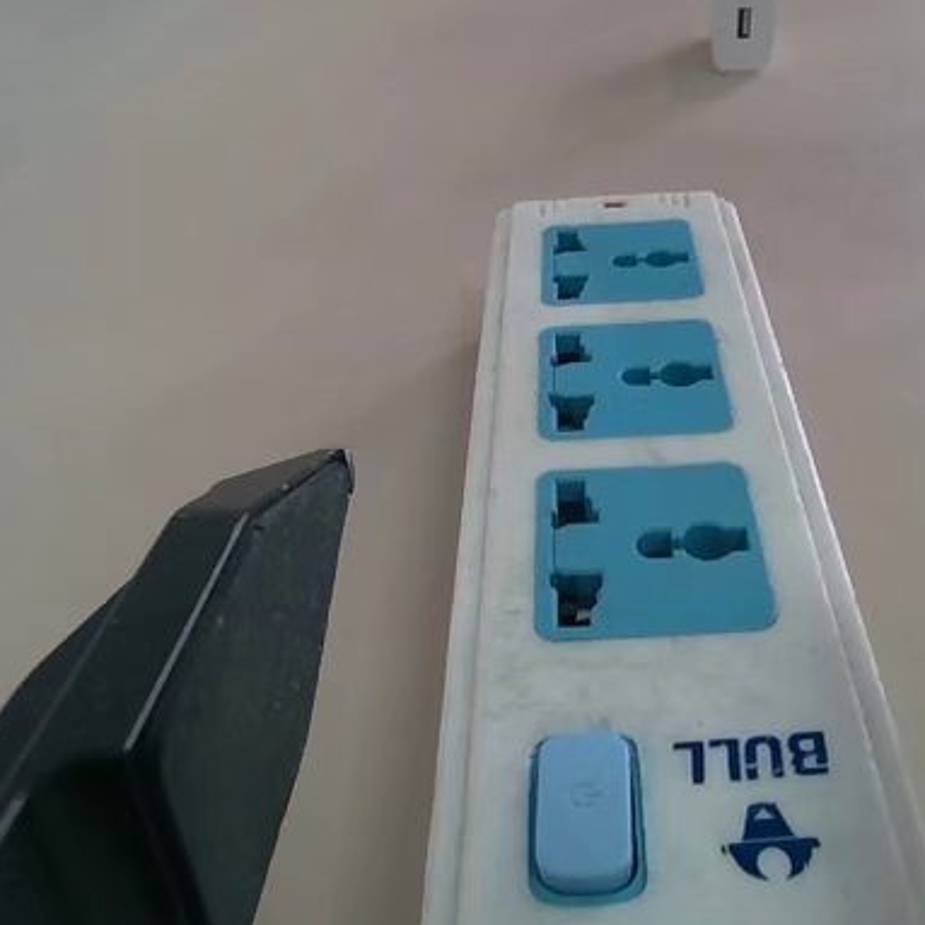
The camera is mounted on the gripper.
the switch at (583,771) actual length	18mm
the switch at (583,771) width, estimated	11mm
the charger at (745,6) or the power strip at (675,786) in front	The power strip
measured distance the switch at (583,771) to the charger at (745,6)	320mm
